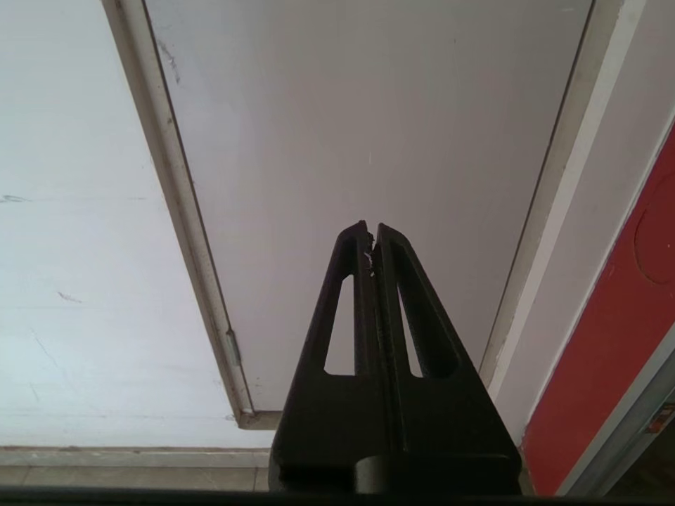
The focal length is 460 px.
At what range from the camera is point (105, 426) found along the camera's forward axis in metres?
1.103

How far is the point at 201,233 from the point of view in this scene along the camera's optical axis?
0.738m

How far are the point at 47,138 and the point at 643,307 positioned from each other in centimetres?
83.3

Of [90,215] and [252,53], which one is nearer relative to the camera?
[252,53]

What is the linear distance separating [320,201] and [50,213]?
16.01 inches

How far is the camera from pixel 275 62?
56.2 cm

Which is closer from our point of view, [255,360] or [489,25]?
[489,25]

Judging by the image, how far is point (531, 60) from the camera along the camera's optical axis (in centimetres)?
56.0

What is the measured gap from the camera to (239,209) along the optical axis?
0.706m

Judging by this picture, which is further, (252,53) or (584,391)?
(584,391)

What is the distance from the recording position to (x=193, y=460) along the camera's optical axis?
1.171 metres

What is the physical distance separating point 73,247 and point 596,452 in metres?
0.913

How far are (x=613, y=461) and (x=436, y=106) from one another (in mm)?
659

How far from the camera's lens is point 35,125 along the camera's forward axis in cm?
58.4

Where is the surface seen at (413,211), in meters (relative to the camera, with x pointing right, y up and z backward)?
(0.115, 0.063, -0.705)

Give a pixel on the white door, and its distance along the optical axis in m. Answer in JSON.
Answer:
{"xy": [357, 140], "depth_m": 0.627}

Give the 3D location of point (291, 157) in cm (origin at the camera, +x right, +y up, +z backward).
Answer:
(-6.6, 13.5, -64.7)

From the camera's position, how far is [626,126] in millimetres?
575
